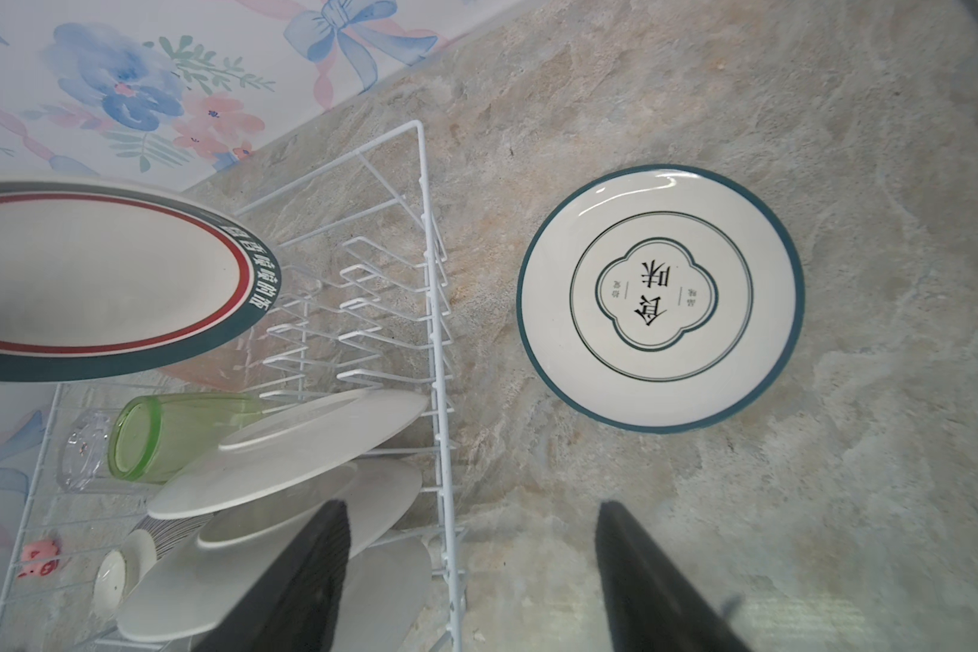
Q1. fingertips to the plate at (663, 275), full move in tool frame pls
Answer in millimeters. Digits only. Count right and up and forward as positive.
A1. 138, -29, 195

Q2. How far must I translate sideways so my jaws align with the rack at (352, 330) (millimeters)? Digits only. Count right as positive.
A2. -116

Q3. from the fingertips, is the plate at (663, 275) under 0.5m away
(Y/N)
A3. Y

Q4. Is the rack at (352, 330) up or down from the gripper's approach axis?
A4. down

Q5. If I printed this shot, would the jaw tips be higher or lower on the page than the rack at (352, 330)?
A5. lower

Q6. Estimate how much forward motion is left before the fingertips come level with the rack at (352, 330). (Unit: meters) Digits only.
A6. 0.288

